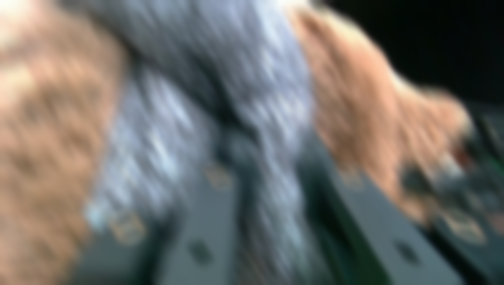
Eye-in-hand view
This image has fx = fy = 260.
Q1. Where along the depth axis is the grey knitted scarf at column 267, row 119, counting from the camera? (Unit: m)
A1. 0.089 m

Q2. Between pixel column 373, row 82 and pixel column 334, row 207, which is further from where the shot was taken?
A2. pixel column 373, row 82

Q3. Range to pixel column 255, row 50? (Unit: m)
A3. 0.089 m

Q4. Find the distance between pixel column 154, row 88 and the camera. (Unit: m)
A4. 0.092 m

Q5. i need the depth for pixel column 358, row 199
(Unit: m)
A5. 0.067 m

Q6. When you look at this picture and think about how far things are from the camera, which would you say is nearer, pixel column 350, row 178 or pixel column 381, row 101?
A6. pixel column 350, row 178

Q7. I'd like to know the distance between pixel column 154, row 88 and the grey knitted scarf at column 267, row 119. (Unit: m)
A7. 0.042 m

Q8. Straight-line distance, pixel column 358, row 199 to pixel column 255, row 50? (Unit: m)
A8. 0.058 m

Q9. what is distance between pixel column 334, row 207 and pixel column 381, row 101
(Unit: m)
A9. 0.061 m

